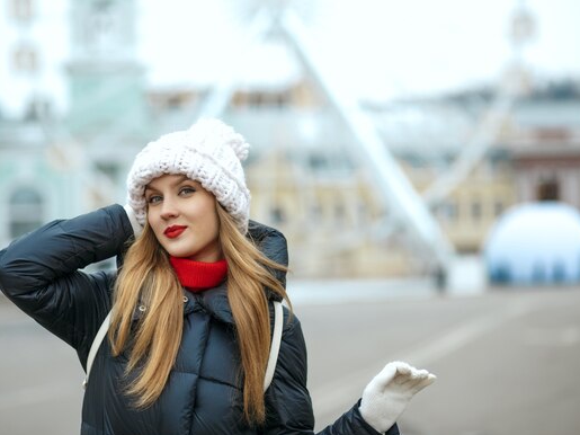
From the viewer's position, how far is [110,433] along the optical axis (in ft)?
6.33

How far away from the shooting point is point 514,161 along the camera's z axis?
39.0m

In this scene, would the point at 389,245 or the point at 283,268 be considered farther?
the point at 389,245

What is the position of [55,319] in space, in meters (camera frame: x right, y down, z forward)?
(-0.43, 0.19, 2.03)

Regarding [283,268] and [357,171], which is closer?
[283,268]

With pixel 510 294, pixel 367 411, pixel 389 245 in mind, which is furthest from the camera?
pixel 389 245

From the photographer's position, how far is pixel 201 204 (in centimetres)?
204

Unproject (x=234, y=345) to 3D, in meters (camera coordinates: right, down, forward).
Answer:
(-0.10, 0.22, 1.93)

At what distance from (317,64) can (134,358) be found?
91.5 feet

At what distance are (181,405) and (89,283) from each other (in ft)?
1.13

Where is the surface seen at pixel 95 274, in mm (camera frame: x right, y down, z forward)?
(-371, 108, 2121)

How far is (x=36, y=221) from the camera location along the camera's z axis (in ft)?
101

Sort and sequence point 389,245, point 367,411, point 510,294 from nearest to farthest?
1. point 367,411
2. point 510,294
3. point 389,245

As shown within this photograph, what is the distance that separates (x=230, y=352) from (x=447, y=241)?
3595 cm

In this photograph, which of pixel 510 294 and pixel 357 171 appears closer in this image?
pixel 510 294

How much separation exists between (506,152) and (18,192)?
1723 centimetres

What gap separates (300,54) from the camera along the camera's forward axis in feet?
96.7

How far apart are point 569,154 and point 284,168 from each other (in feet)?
33.6

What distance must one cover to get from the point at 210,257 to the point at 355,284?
28229mm

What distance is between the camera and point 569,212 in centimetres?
3198

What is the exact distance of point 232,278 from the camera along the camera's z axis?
1970 mm

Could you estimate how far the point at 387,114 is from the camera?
35.7 metres

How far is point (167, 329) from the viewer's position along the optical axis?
1.90 metres
